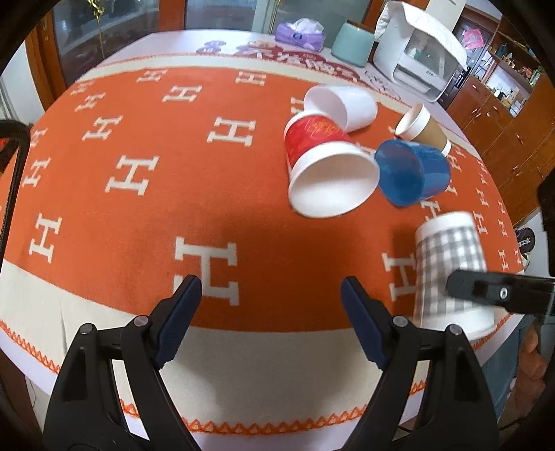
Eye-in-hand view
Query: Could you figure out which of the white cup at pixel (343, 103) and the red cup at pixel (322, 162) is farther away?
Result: white cup
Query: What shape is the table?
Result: The table has a rounded, oval-like shape.
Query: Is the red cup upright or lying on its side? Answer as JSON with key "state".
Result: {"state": "lying on its side"}
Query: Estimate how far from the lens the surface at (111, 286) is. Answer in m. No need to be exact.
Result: 0.12
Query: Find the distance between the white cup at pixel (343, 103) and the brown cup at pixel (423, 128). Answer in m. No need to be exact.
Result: 0.16
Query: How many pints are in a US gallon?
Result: 8 pints
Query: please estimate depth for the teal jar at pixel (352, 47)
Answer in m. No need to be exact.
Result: 0.43
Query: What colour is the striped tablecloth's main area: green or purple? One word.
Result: Orange
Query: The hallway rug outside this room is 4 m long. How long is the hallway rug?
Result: 4 m
